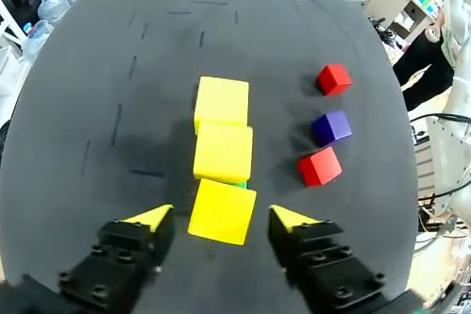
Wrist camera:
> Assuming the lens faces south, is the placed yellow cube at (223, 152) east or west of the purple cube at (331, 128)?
east
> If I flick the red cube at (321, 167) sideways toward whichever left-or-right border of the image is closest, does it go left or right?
right
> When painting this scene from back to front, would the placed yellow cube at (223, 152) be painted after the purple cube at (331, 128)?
yes
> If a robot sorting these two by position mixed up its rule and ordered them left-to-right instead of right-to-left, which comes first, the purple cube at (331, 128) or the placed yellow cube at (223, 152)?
the placed yellow cube
